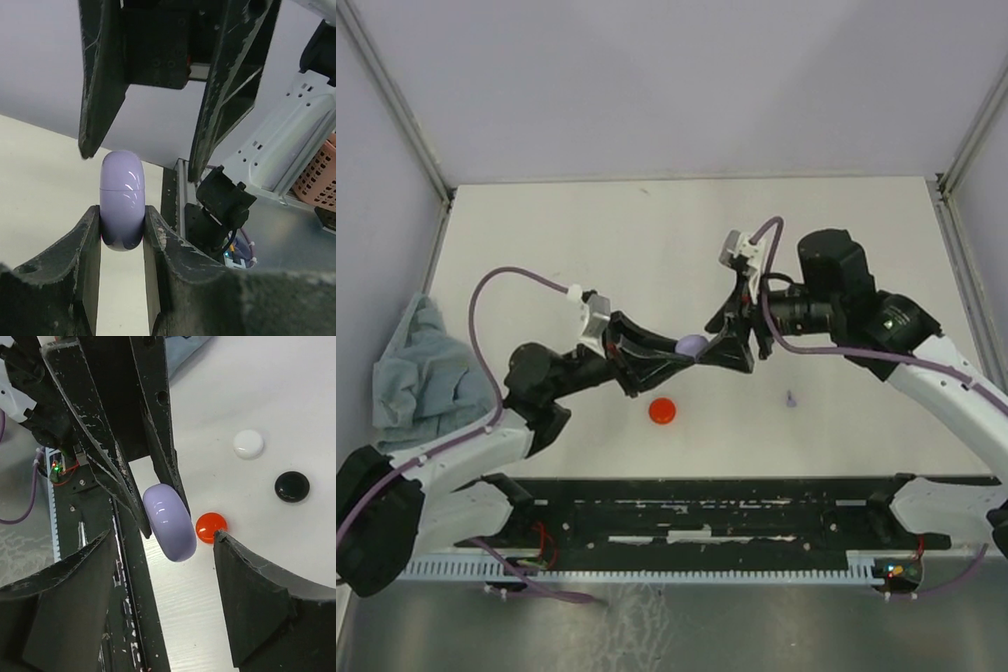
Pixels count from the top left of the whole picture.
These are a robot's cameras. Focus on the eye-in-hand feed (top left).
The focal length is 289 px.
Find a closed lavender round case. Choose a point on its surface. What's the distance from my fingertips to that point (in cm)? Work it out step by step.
Where the fingertips would meet: at (122, 211), depth ≈ 14.9 cm
Closed lavender round case: at (122, 197), depth ≈ 11.9 cm
Ahead = object depth − fingertip depth = 11.9 − 14.9 = -3.0 cm
Right of the fingertips ≈ 0.1 cm
Down from the fingertips ≈ -1.0 cm
Straight-line distance = √(ahead² + right² + down²) = √((-3.0)² + 0.1² + (-1.0)²) = 3.2 cm
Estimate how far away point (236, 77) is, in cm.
15.3
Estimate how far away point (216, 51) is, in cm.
13.0
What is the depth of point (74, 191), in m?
0.572
